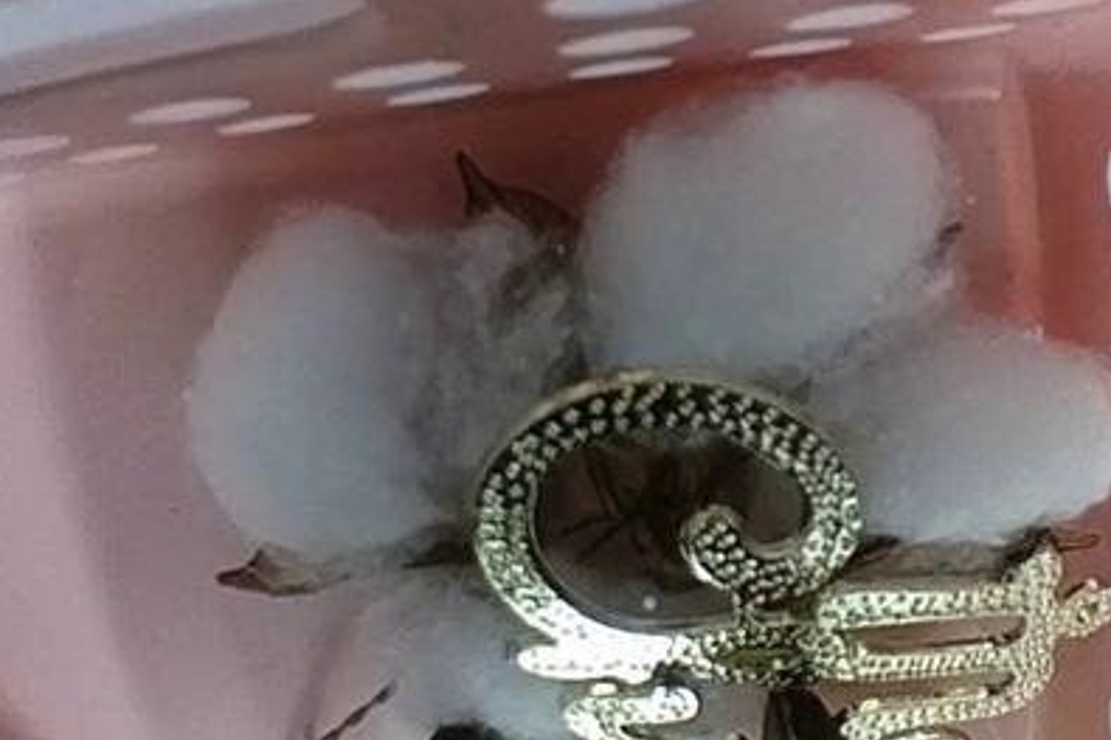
To grasp the cotton boll at (x=760, y=223), the gripper must open about 3.0 centimetres.
Seen from the camera, the cotton boll at (x=760, y=223) lies at a depth of 7.7 centimetres.
